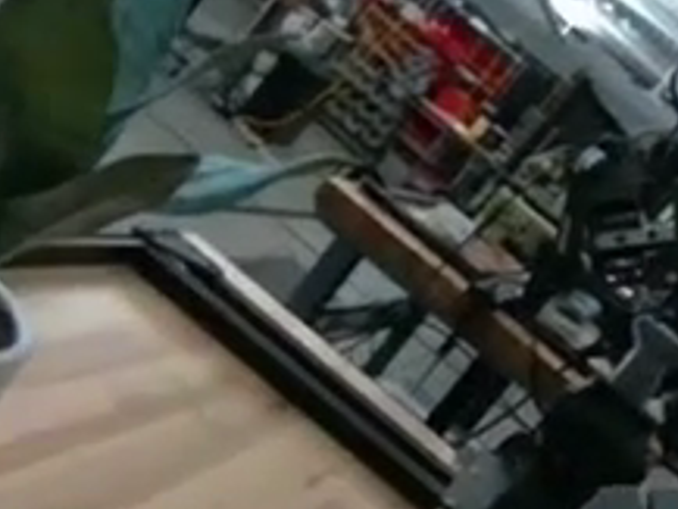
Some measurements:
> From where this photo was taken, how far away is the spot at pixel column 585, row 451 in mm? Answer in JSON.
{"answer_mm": 745}
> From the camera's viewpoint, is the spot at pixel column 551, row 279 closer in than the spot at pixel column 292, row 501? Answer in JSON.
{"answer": false}
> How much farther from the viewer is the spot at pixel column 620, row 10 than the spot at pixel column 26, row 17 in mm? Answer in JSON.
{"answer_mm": 4894}
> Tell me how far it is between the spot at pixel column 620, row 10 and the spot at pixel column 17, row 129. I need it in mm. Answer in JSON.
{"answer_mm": 5270}
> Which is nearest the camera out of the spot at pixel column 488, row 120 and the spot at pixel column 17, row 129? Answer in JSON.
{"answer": "spot at pixel column 17, row 129"}
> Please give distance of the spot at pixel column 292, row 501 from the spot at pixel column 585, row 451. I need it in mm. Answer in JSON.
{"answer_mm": 232}
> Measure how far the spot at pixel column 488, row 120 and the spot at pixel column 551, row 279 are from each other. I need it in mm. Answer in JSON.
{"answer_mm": 3348}
